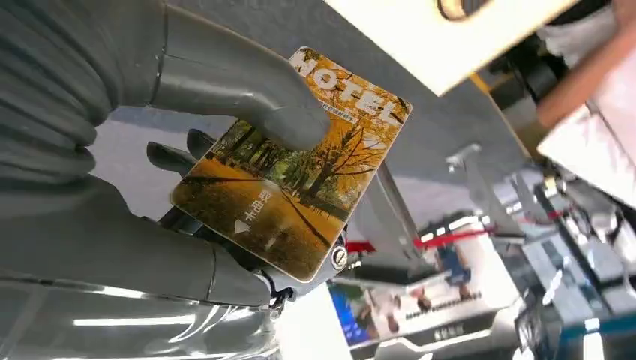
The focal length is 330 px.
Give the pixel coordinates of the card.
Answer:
(289, 162)

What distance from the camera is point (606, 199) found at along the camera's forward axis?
1.66 m

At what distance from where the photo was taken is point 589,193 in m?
1.70
